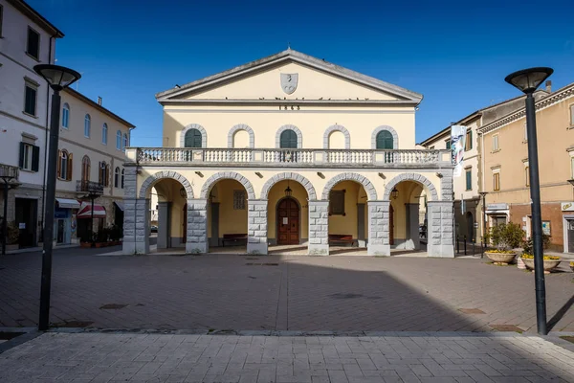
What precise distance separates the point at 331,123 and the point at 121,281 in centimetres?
1534

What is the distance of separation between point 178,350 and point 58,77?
17.0 feet

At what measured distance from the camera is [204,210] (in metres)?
18.7

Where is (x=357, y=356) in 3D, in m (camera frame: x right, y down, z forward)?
(1.01, 2.36, 4.99)

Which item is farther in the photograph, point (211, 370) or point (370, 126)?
point (370, 126)

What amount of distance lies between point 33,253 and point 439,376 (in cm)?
2243

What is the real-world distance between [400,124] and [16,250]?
80.6 feet

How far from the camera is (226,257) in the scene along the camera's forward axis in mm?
17562

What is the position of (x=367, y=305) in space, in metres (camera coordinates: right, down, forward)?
(1.86, 2.63, 8.04)

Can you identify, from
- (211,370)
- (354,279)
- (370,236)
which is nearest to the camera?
(211,370)

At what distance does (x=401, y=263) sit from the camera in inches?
611

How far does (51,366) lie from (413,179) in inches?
685

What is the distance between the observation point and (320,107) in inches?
863

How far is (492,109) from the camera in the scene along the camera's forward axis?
2812 cm

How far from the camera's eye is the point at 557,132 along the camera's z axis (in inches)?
816

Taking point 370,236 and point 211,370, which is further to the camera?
point 370,236

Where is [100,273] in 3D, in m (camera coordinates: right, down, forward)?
(-6.67, 2.93, 12.50)

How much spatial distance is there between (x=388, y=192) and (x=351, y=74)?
27.2 ft

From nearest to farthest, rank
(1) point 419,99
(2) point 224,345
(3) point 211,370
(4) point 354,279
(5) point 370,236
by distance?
(3) point 211,370
(2) point 224,345
(4) point 354,279
(5) point 370,236
(1) point 419,99

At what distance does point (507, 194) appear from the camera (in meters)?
25.7

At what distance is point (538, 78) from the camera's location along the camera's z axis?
616 cm

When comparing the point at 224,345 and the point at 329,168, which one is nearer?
the point at 224,345

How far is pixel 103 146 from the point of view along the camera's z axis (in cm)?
3081
